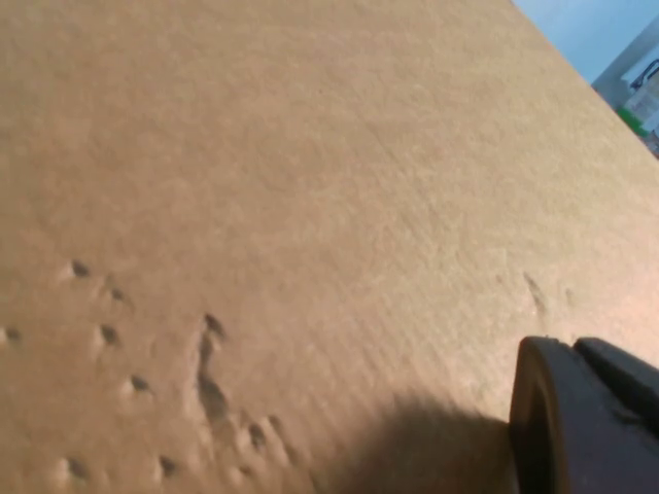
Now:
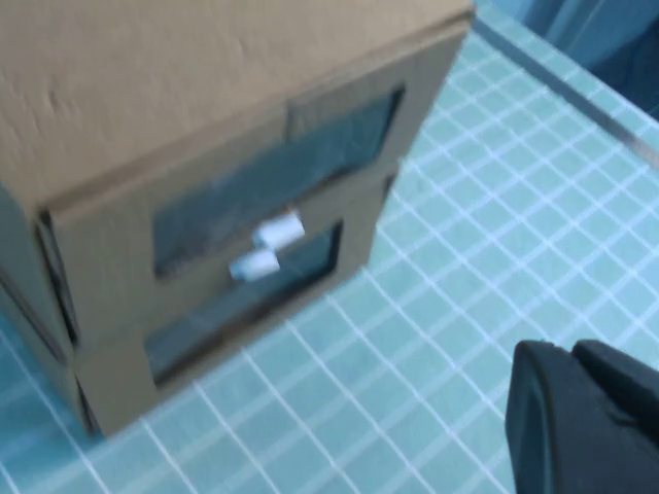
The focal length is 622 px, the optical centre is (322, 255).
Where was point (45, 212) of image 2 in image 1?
out of view
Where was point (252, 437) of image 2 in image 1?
out of view
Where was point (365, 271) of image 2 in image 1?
out of view
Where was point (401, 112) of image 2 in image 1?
hidden
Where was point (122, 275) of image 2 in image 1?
out of view
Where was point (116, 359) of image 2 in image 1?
out of view
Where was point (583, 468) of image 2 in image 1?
on the gripper
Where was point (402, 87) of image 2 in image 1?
out of view
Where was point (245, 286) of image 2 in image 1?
out of view
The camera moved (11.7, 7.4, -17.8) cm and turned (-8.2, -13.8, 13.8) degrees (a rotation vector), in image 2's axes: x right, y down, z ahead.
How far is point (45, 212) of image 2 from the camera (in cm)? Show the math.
Match in image 1: out of view, so can't triangulate
Depth ≈ 23.5 cm
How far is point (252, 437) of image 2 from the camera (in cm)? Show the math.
Match in image 1: out of view, so can't triangulate
Depth ≈ 47.2 cm
